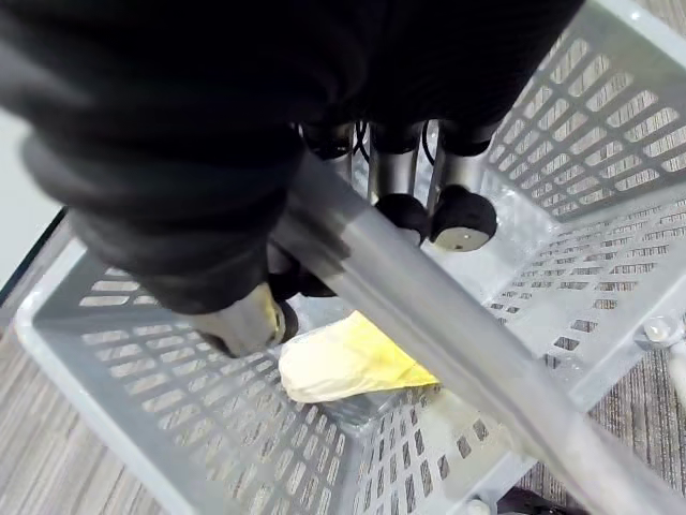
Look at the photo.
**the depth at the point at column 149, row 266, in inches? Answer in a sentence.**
The point at column 149, row 266 sits 2.4 in from the camera.

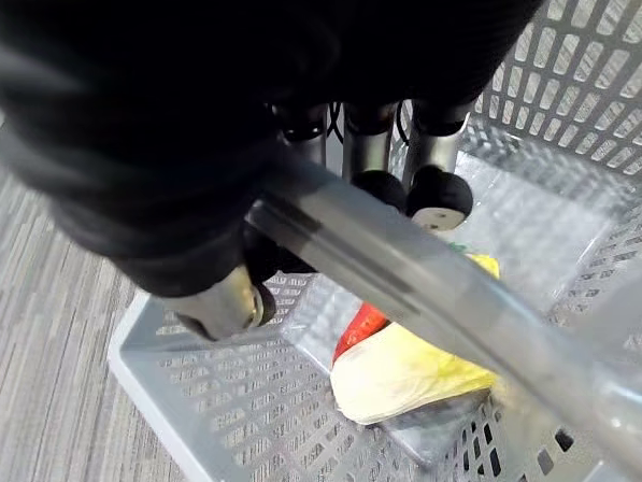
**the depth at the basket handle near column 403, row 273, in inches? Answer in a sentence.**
The basket handle near column 403, row 273 sits 3.0 in from the camera.

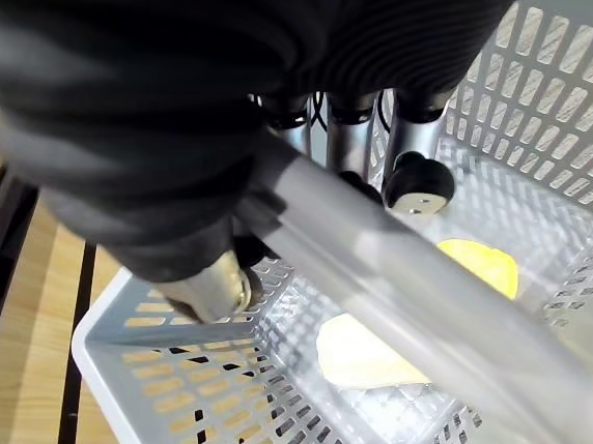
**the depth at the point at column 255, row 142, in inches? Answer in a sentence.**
The point at column 255, row 142 sits 2.6 in from the camera.

